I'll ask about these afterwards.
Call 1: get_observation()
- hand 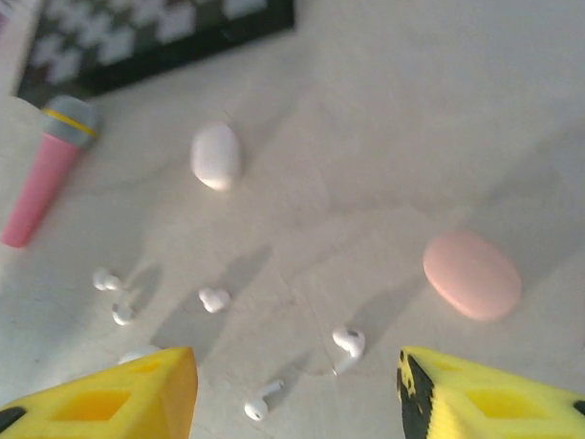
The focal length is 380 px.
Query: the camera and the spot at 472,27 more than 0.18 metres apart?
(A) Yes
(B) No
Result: (A) Yes
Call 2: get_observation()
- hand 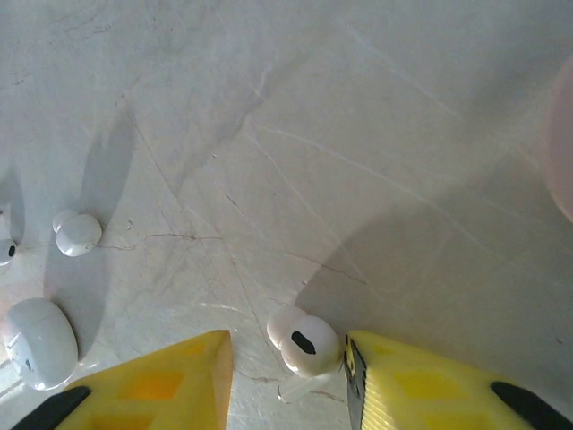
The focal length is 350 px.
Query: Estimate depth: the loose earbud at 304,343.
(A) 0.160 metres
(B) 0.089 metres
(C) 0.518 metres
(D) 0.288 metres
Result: (B) 0.089 metres
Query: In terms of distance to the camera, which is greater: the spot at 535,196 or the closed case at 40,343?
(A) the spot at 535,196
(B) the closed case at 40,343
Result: (B) the closed case at 40,343
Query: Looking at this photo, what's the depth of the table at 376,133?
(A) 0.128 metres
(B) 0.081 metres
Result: (B) 0.081 metres
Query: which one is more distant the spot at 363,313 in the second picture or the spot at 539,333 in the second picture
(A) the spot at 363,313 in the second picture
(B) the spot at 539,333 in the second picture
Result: (A) the spot at 363,313 in the second picture
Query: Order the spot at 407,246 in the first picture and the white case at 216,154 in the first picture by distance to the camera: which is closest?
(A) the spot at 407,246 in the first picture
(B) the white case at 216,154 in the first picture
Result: (A) the spot at 407,246 in the first picture
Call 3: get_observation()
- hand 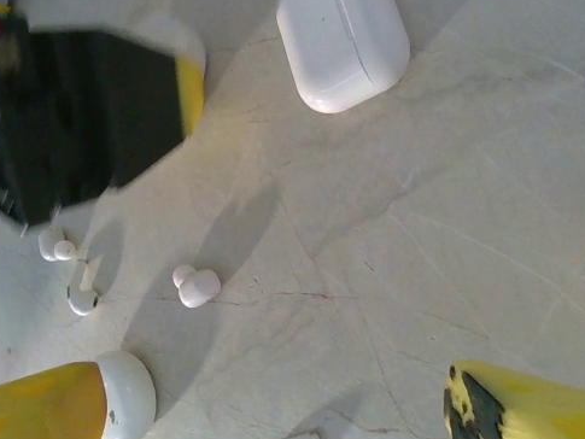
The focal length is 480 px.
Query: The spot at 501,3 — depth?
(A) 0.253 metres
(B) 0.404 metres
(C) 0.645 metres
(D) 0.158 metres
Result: (D) 0.158 metres
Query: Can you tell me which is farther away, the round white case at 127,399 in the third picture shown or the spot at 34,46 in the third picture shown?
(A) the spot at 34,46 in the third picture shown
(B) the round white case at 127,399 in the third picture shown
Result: (B) the round white case at 127,399 in the third picture shown
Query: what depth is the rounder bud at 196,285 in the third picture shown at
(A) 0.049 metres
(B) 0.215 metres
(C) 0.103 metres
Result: (B) 0.215 metres
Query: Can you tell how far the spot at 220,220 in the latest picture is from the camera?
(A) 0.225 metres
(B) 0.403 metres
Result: (A) 0.225 metres
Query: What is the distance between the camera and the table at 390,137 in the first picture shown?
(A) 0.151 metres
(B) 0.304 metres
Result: (B) 0.304 metres
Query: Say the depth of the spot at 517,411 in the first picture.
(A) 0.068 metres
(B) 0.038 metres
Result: (A) 0.068 metres
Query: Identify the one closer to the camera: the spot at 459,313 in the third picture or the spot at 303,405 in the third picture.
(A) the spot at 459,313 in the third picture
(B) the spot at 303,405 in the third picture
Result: (A) the spot at 459,313 in the third picture
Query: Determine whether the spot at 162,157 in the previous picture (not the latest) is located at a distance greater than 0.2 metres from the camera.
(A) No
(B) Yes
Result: (A) No
